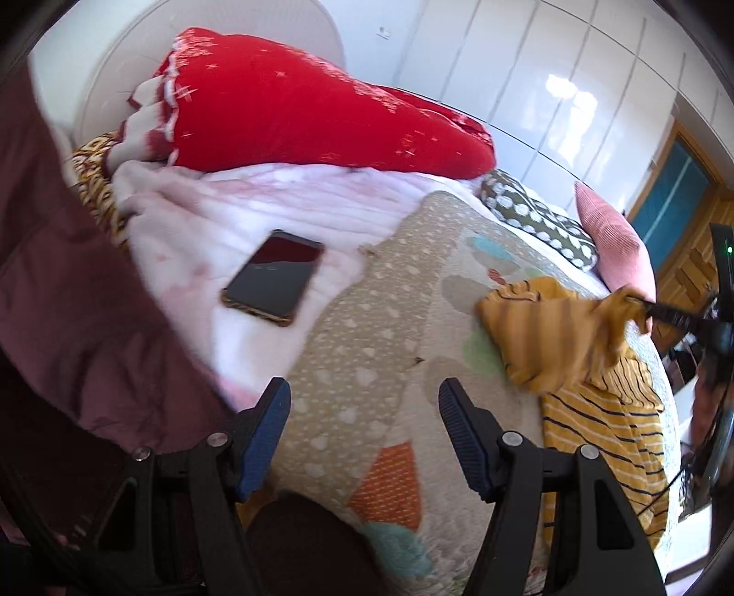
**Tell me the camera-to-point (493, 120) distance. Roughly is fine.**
1.61 m or so.

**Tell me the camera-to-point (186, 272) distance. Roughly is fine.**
0.24 m or so.

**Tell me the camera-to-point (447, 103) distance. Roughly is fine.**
1.71 m or so.

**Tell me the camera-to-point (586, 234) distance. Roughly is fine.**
0.65 m or so.

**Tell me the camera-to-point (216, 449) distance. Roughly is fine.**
0.07 m or so.

